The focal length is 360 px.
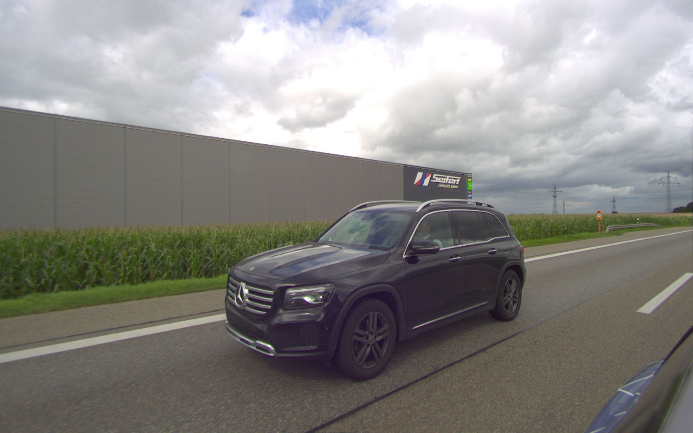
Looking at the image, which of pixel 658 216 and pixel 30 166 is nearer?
pixel 30 166

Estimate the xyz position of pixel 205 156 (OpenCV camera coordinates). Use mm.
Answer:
(-21241, -8360, 55873)

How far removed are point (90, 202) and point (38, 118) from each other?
1084 centimetres

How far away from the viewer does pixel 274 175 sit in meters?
63.9

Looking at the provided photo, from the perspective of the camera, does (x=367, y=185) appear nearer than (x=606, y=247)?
No

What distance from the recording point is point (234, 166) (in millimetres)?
58884

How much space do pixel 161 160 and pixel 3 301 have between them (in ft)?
152

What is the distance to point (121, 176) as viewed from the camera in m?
48.5

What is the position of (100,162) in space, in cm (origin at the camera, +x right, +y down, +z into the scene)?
(-3162, -623, 4691)

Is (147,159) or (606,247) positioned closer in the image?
(606,247)

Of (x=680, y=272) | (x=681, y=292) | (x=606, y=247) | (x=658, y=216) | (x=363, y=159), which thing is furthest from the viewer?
(x=363, y=159)

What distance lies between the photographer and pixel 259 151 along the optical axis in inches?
2437

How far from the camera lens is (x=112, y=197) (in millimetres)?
47722

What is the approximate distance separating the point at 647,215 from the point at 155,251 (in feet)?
221

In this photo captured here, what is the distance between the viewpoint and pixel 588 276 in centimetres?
847

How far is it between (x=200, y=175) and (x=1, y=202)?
22622 millimetres

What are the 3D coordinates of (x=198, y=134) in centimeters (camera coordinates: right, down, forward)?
(-2208, -1158, 5508)

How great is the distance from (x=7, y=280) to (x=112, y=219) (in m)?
43.5

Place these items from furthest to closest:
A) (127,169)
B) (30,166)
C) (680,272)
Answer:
(127,169) → (30,166) → (680,272)

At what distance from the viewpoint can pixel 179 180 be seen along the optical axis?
175 ft

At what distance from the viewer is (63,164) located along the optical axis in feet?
146

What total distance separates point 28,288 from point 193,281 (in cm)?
541

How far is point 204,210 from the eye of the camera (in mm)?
55608
